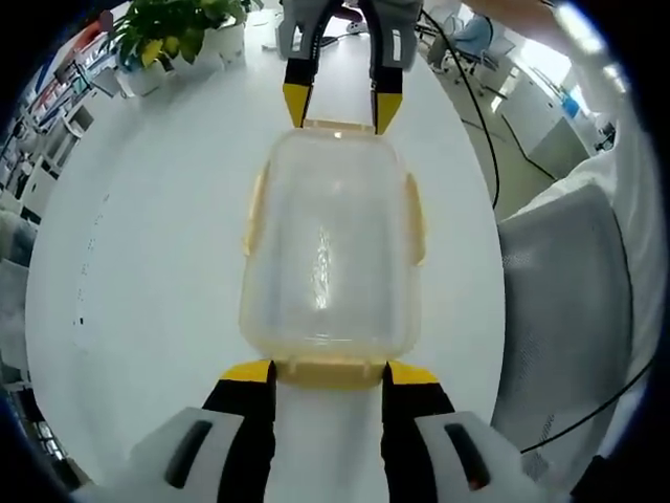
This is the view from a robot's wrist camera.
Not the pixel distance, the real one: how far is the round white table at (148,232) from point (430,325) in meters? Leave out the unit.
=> 0.339
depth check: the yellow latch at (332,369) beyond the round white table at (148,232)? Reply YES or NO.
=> NO
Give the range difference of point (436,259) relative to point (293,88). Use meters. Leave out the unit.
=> 0.080
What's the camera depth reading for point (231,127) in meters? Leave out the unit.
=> 0.255
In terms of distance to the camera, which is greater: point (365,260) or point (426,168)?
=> point (426,168)
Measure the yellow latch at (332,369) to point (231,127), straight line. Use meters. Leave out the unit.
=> 0.324
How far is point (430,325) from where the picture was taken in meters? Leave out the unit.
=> 0.193
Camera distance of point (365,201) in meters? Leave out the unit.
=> 0.202
